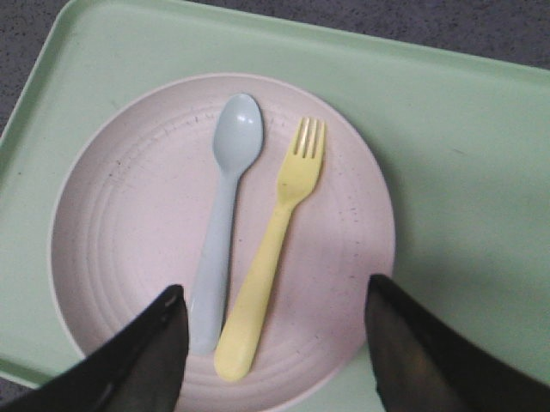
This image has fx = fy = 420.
depth of the spot at pixel (235, 365) - 24 cm.
the spot at pixel (347, 122) / the spot at pixel (312, 265) distance - 9 cm.
distance from camera to the spot at pixel (455, 113) - 28 cm.
distance camera to the spot at pixel (62, 106) - 30 cm.
point-to-point distance the spot at pixel (235, 365)–the spot at pixel (62, 106) - 21 cm.
